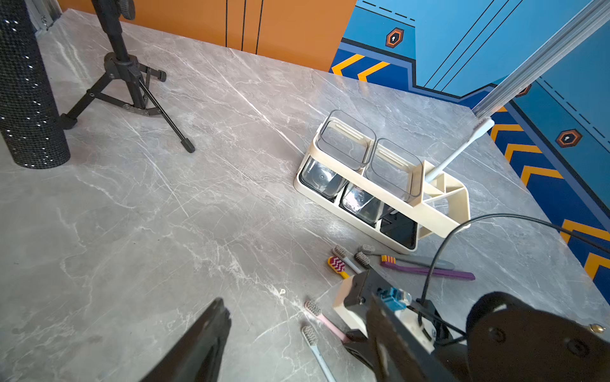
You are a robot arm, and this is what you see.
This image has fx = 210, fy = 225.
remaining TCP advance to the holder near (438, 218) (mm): 165
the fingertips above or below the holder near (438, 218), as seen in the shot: below
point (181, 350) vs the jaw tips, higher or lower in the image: lower
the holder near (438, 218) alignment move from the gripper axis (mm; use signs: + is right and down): [+180, +69]
